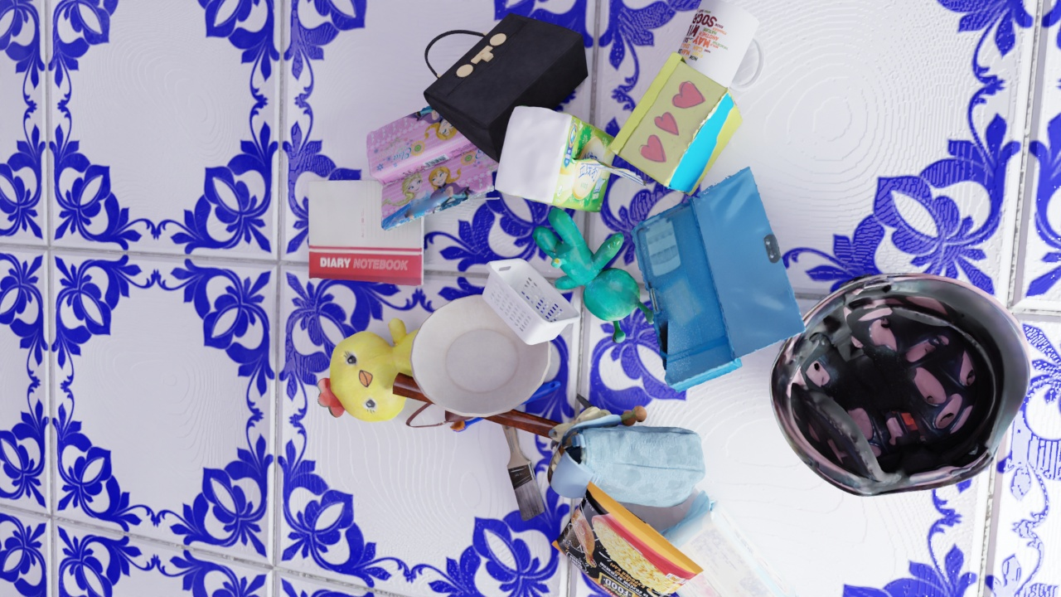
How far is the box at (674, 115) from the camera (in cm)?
86.7
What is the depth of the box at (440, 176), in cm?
104.4
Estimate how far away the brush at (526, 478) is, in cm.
107.6
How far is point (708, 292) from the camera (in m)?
0.877
